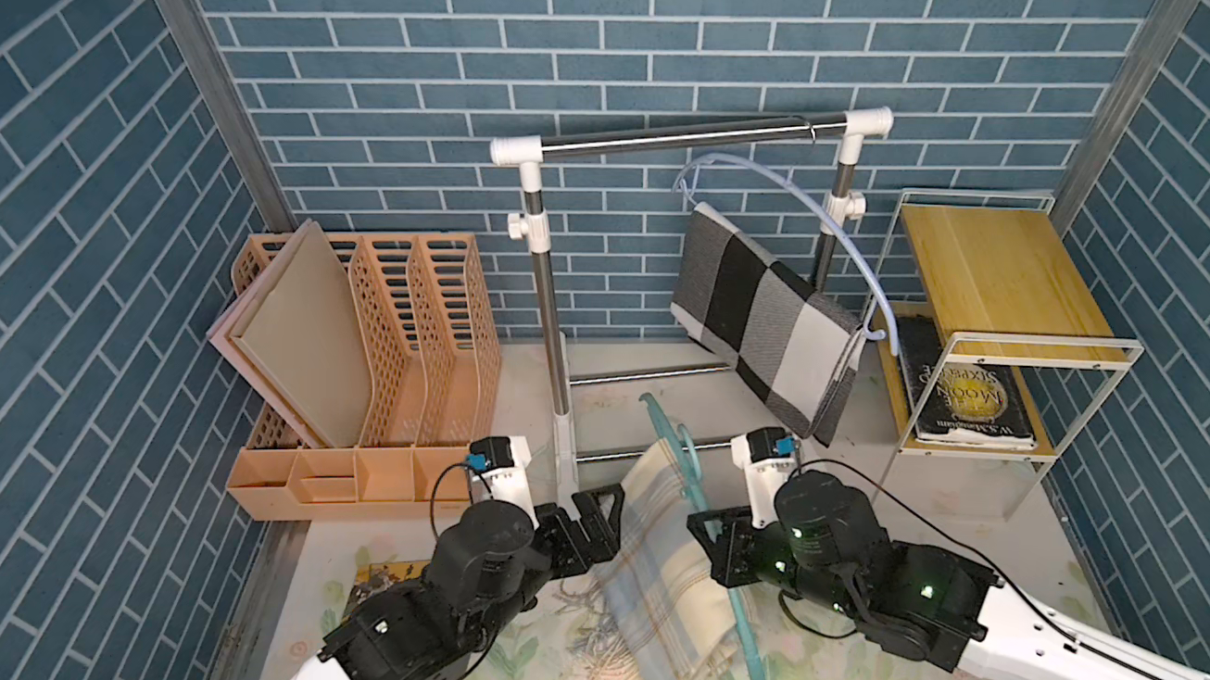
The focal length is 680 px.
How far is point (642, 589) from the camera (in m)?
0.86
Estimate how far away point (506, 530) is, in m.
0.52
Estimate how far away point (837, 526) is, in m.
0.51
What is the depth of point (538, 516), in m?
0.62
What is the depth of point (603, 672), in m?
0.86
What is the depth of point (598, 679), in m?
0.85
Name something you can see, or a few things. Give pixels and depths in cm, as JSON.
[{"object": "beige flat board", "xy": [306, 348], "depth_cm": 100.5}]
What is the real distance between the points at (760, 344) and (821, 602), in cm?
45.4
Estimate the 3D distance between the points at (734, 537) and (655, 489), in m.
0.24
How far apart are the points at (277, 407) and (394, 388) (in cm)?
23.6
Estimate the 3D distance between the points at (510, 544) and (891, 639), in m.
0.29
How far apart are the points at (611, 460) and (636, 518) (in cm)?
18.3
